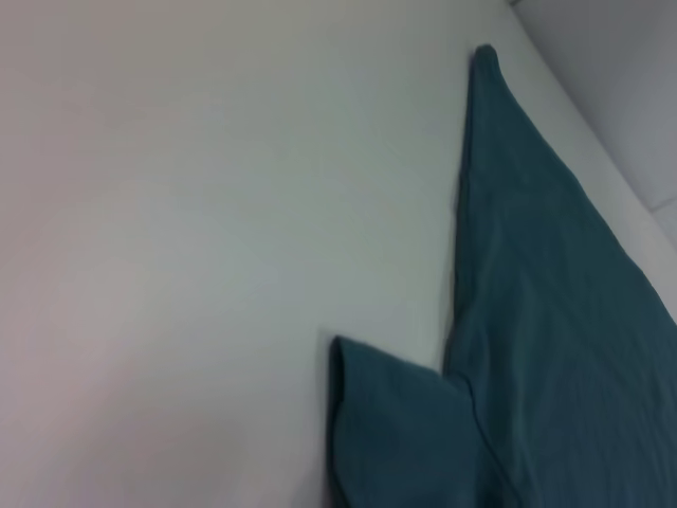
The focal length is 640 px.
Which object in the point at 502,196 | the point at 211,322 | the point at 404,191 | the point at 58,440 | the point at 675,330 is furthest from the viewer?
the point at 675,330

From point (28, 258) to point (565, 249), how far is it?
0.459 metres

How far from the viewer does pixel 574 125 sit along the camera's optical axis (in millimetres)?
836

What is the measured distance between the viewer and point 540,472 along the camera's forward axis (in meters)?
0.314

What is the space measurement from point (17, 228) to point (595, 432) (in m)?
0.357

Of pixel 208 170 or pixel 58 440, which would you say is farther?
pixel 208 170

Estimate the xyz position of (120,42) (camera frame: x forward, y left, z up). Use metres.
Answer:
(0.224, 0.073, 0.074)

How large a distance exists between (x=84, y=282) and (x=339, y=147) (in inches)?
6.68

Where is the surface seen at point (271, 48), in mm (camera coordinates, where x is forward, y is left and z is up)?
(306, 28, 99)

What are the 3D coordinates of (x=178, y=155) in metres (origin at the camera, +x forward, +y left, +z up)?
(0.221, 0.052, 0.035)

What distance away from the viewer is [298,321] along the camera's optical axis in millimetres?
230

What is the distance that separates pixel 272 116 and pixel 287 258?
0.072 metres

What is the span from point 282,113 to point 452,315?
0.131 meters

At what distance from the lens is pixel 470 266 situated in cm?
36.8

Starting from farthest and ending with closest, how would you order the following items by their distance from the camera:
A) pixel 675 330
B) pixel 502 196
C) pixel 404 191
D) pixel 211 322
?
1. pixel 675 330
2. pixel 502 196
3. pixel 404 191
4. pixel 211 322

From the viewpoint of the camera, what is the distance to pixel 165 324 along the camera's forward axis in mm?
184

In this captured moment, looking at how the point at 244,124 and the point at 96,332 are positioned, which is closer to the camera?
the point at 96,332

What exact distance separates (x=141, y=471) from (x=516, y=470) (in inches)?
7.57

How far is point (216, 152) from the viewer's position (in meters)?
0.237

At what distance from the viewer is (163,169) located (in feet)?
0.695

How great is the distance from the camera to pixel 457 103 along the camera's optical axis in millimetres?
495

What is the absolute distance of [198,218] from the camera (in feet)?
0.704

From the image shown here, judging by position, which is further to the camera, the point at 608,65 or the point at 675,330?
the point at 608,65
